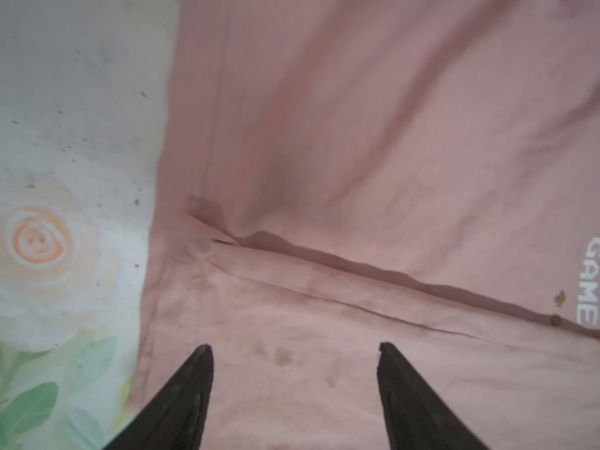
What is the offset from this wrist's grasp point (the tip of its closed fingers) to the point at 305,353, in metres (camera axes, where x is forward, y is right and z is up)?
(0.065, 0.005, -0.027)

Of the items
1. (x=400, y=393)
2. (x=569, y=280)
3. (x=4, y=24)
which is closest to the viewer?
(x=400, y=393)

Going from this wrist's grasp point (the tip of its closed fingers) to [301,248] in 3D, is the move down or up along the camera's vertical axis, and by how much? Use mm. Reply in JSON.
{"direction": "up", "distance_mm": 35}

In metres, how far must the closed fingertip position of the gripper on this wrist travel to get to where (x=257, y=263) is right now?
0.067

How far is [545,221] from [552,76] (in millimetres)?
81

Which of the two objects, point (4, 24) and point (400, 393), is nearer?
point (400, 393)

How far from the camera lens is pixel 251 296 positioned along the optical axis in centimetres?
15.4

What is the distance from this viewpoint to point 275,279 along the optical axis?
0.153 metres

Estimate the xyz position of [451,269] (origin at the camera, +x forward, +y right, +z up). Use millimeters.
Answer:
(161, 95, -26)

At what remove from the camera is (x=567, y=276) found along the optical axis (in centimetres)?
17.0

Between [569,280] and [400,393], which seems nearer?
[400,393]

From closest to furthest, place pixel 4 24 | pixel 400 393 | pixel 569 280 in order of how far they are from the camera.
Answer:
1. pixel 400 393
2. pixel 4 24
3. pixel 569 280

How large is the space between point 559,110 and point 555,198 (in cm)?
5.0

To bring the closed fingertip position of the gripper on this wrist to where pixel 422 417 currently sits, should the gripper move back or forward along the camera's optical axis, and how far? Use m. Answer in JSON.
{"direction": "back", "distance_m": 0.029}

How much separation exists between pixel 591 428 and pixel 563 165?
18.0cm

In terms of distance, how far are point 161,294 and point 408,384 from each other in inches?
5.45

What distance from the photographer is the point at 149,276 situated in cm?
15.0

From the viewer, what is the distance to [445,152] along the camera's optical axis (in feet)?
0.493

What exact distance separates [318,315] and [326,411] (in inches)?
2.43

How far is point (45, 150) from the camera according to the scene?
0.136 meters

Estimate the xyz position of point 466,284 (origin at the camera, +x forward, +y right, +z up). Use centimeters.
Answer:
(16.3, 10.6, -3.5)

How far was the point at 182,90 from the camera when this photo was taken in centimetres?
13.6

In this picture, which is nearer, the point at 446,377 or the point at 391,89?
the point at 391,89

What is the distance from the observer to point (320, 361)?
0.161 meters

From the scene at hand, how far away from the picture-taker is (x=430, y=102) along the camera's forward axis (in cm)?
14.5

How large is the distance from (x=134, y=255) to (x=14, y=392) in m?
0.111

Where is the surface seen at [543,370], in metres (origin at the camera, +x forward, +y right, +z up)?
(0.178, 0.166, -0.093)
